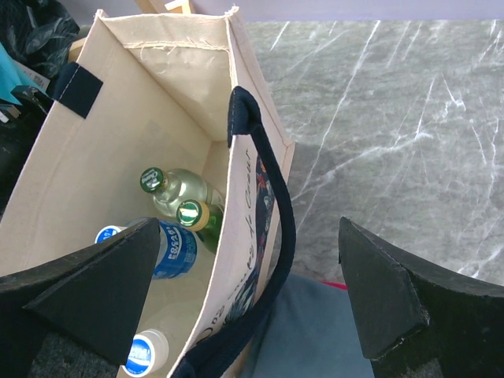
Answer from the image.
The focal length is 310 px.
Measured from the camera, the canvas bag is 311 mm away.
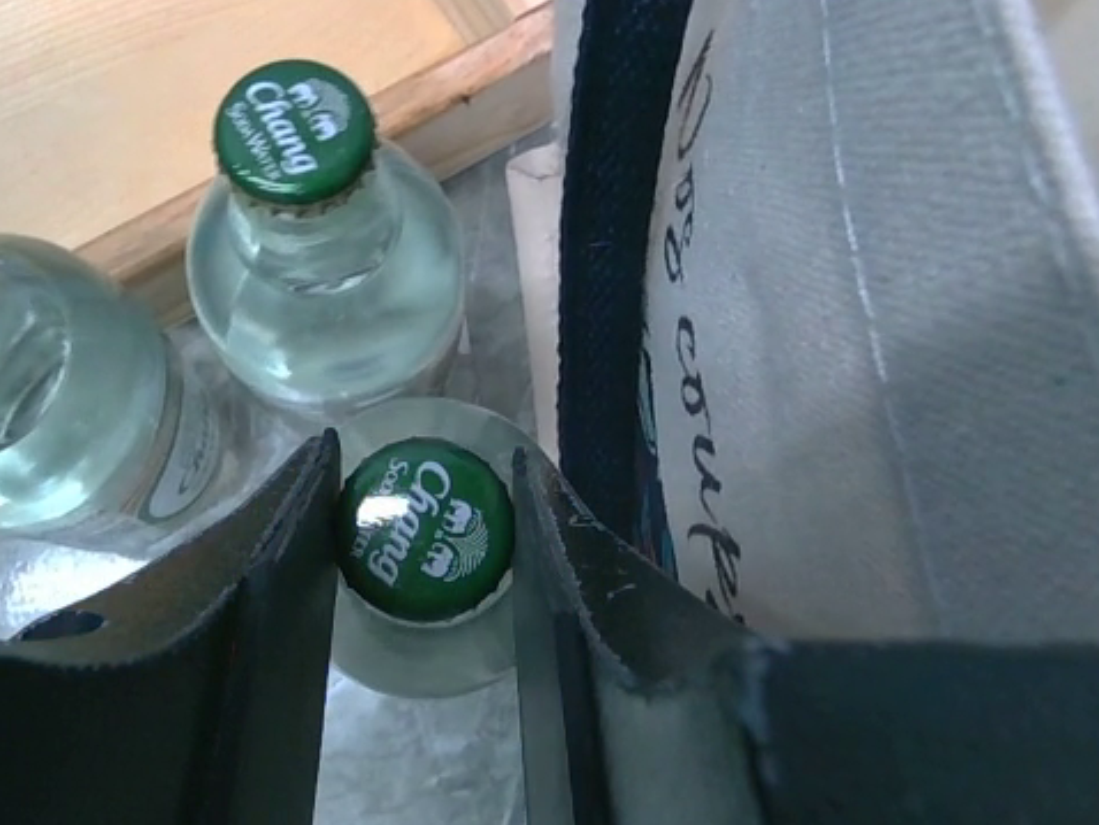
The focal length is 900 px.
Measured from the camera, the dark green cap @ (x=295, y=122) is 148 mm away.
